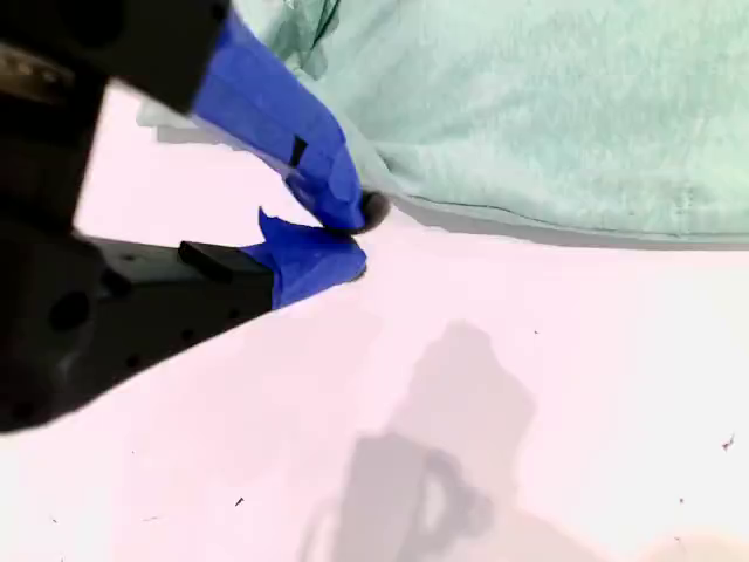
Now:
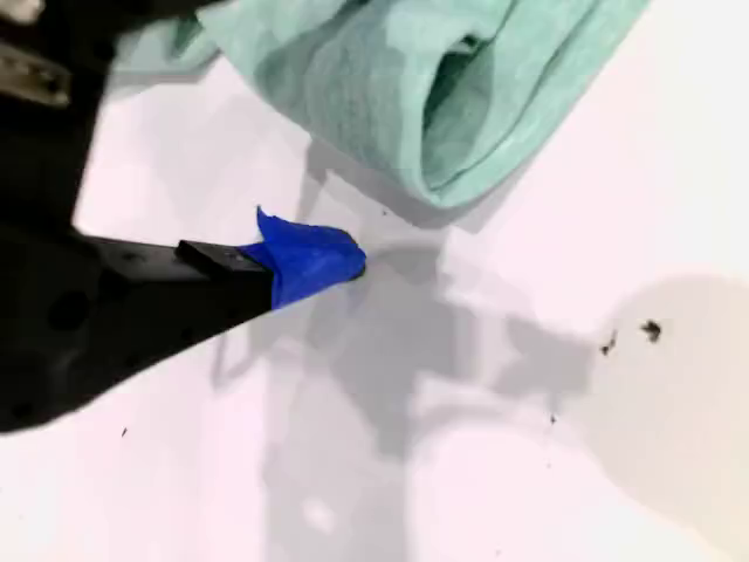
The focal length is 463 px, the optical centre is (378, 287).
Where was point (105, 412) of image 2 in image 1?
[207, 494]
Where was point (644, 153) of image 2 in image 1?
[721, 330]
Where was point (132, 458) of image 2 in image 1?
[234, 540]
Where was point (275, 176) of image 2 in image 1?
[417, 309]
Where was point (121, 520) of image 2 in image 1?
out of view
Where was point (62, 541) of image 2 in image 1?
out of view
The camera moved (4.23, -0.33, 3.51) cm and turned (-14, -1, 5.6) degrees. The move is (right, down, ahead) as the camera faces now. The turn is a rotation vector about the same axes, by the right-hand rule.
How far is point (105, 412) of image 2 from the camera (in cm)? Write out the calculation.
In image 1: (207, 494)
Lens distortion: small
Corrected for the turn = (207, 494) rotated by (14, 1, -5.6) degrees = (243, 382)
Disparity in x = 243 - 105 = 138 px
Pixels from centre = 243 - 378 = -135 px
Depth = (focal length * move right - pixels from centre * move ahead) / disparity = (463 * 4.23 - (-135) * 3.51) / 138 = (1958.49 - (-473.85)) / 138 = 2432.34 / 138 = 17.6 cm
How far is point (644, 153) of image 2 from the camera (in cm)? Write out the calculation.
In image 1: (721, 330)
Lens distortion: small
Corrected for the turn = (721, 330) rotated by (14, 1, -5.6) degrees = (736, 181)
Disparity in x = 736 - 644 = 92 px
Pixels from centre = 736 - 378 = 358 px
Depth = (focal length * move right - pixels from centre * move ahead) / disparity = (463 * 4.23 - 358 * 3.51) / 92 = (1958.49 - 1256.58) / 92 = 701.91 / 92 = 7.6 cm
